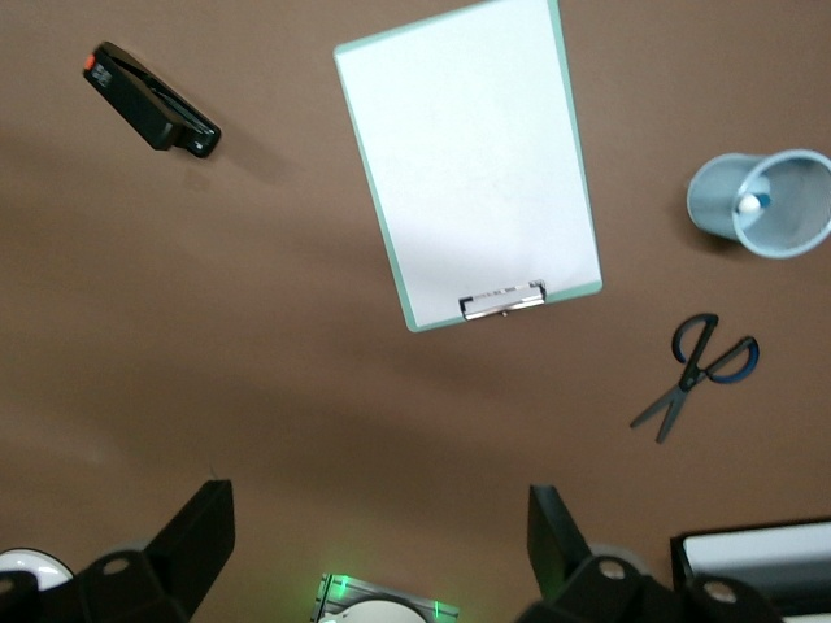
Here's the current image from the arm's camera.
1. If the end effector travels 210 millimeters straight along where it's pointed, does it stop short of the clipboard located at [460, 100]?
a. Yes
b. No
a
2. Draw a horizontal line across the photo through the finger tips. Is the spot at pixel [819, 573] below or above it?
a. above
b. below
b
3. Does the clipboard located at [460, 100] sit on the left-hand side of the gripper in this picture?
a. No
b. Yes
a
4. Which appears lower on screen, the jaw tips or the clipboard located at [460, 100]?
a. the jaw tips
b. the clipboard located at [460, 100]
a
